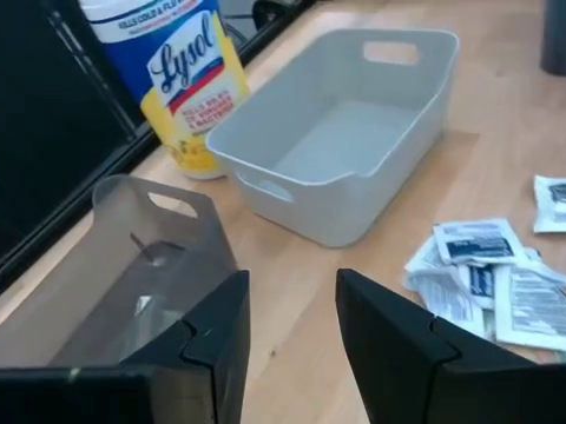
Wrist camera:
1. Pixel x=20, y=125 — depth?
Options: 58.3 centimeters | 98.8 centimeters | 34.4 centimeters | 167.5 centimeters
167.5 centimeters
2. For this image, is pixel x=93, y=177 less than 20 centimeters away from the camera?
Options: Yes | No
No
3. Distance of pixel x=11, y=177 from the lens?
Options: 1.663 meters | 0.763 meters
1.663 meters
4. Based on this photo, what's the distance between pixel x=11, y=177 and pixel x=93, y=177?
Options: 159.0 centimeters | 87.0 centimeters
159.0 centimeters
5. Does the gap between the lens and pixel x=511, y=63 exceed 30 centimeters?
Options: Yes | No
Yes
